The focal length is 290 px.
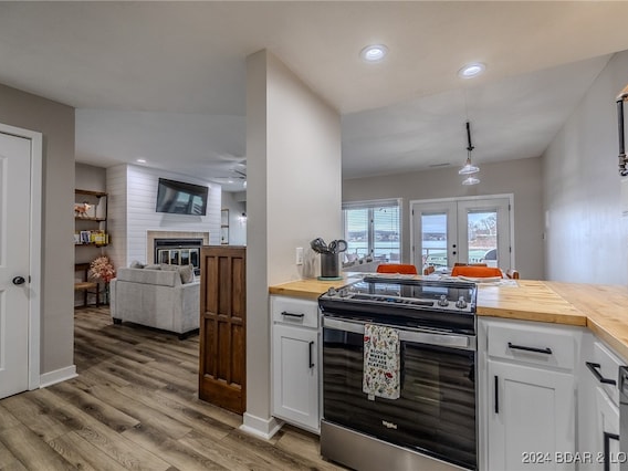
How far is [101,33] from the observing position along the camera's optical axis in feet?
5.90

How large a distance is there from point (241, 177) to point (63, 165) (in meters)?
3.95

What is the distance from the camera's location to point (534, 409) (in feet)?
3.95

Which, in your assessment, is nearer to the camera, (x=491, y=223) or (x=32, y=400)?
(x=32, y=400)

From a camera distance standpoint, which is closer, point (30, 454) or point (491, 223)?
point (30, 454)

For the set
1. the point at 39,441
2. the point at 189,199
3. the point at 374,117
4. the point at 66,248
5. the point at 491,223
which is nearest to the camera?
the point at 39,441

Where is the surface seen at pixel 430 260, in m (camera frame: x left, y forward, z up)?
(-2.50, 6.17, -0.53)

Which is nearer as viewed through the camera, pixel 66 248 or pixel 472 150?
pixel 66 248

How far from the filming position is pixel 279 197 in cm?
202

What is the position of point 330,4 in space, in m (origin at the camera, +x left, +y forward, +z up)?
(-0.09, 1.53, 1.20)

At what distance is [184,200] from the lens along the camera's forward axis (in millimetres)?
6727

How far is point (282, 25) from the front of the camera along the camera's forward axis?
1705 millimetres

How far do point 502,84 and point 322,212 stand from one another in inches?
81.5

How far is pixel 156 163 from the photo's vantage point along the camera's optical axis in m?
5.77

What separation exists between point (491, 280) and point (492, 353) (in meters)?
0.92

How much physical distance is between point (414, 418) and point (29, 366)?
3.03 meters

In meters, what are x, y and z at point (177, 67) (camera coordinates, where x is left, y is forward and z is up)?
(0.97, 2.15, 1.19)

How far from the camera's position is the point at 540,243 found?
5266mm

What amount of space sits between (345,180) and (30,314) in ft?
19.6

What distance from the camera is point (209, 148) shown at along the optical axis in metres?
4.82

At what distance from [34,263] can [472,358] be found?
3.33 meters

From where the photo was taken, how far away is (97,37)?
6.00 feet

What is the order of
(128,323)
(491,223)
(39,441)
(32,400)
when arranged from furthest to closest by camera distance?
(491,223) > (128,323) > (32,400) > (39,441)
